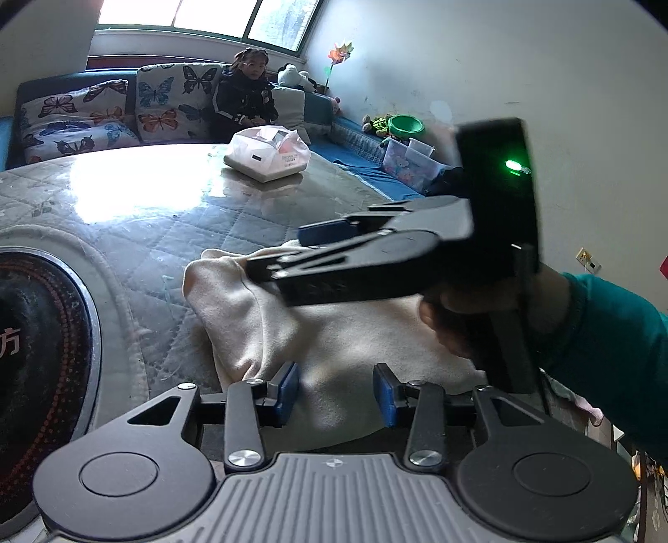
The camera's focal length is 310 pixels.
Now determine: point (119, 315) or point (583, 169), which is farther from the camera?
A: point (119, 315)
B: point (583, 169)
B

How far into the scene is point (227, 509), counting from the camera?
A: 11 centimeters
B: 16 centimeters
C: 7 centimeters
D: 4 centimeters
D

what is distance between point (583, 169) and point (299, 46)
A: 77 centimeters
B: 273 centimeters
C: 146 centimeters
B

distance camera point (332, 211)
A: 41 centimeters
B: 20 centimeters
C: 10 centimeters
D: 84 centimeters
A

